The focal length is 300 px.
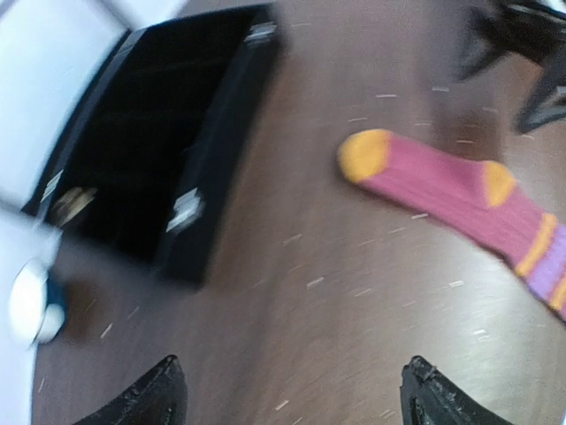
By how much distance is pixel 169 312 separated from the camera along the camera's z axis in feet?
0.984

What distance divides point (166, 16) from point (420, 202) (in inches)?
25.77

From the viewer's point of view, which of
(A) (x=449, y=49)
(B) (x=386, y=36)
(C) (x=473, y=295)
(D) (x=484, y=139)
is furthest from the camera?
(B) (x=386, y=36)

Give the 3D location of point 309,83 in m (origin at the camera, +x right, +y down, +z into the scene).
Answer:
(0.024, -0.174, 0.348)

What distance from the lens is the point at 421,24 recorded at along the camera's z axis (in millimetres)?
342

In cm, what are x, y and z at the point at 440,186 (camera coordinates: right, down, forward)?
(14.9, -3.5, 26.9)

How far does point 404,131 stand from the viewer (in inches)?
11.69

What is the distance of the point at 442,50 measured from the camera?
0.319m

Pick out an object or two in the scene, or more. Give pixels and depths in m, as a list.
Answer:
- sock [442, 189]: 0.268 m

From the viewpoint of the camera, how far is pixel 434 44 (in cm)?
32.5

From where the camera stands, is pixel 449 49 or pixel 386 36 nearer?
pixel 449 49

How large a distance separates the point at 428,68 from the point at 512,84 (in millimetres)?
116

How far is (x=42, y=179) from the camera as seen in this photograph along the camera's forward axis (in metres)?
0.363

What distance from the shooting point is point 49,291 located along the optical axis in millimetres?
289

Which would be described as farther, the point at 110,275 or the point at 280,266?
the point at 110,275

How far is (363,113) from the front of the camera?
0.315 meters

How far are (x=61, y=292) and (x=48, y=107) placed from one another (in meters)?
0.294

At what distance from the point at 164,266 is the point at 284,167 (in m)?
0.162
